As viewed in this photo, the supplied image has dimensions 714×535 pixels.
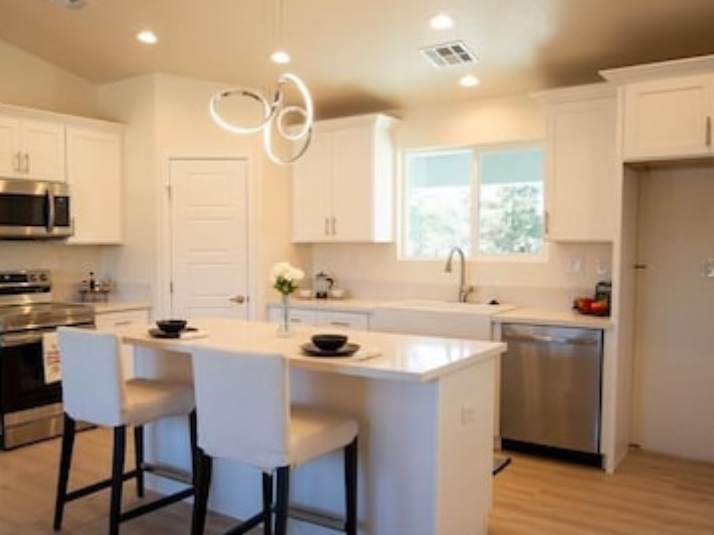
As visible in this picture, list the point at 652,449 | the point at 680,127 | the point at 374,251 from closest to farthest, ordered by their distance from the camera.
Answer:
the point at 680,127 < the point at 652,449 < the point at 374,251

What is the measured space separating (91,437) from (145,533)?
179cm

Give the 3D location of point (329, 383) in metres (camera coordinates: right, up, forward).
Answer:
(-0.13, -0.53, 3.10)

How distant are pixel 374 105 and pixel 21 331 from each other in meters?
3.30

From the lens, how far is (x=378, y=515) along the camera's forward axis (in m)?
2.95

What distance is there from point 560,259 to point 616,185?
0.93 m

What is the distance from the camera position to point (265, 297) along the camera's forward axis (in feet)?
18.4

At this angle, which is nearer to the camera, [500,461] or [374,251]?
[500,461]

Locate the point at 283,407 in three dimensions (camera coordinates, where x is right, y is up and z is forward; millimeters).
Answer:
(-270, -512, 2443)

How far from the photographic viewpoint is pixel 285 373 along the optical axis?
245 centimetres

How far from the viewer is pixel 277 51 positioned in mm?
4805

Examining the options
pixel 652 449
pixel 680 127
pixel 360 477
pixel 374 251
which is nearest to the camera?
pixel 360 477

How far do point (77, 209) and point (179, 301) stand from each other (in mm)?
1096

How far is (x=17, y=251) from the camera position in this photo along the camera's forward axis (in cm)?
503

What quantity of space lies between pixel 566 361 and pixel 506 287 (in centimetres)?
98

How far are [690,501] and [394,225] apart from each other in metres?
2.86

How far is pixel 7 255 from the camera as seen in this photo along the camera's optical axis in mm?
4954

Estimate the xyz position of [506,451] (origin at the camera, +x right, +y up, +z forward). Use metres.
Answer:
(0.97, -1.24, 4.68)

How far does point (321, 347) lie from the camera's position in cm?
295

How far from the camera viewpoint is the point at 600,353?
4330 millimetres

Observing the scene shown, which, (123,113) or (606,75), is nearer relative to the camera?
(606,75)

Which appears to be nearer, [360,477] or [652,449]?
[360,477]

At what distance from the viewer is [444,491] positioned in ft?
9.36
